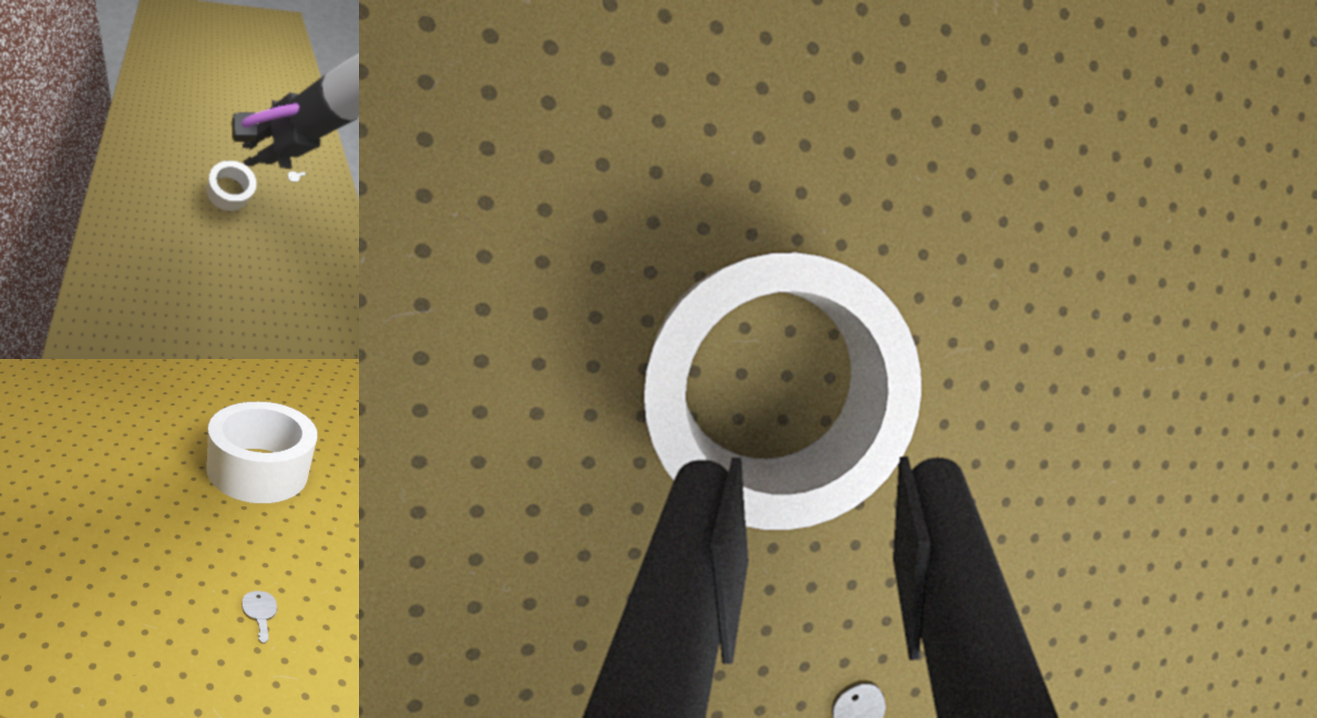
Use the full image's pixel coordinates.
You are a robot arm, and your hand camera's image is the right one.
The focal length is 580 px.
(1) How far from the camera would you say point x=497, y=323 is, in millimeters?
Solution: 225
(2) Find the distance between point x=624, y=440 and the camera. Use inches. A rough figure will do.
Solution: 10
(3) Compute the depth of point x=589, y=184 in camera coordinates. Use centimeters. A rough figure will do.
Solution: 23
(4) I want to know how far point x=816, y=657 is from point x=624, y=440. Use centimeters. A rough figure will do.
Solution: 14
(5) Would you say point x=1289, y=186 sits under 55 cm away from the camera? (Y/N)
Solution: Y
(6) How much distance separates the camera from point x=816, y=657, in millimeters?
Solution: 281
